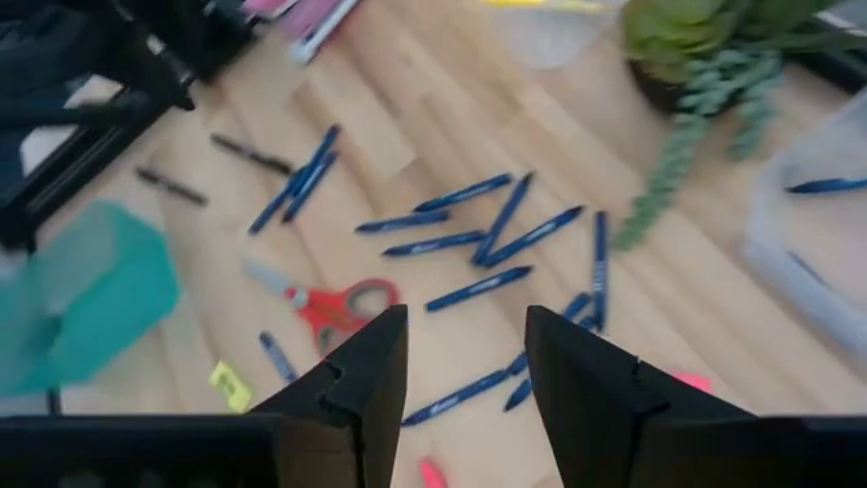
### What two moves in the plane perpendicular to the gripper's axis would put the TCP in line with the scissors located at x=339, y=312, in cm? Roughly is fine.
Left by 9 cm; down by 13 cm.

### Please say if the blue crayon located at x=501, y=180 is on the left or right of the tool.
Right.

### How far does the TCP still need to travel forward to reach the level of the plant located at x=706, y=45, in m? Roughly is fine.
0.19 m.

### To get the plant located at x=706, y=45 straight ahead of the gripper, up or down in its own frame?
Up.

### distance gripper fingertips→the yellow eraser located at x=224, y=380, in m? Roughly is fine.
0.36 m.

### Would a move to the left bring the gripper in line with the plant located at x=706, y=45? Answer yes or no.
No.

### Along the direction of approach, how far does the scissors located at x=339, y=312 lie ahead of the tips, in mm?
235 mm.

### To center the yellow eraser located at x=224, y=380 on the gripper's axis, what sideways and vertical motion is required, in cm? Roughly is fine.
Left by 20 cm; down by 20 cm.

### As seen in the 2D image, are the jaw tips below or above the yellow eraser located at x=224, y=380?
Above.

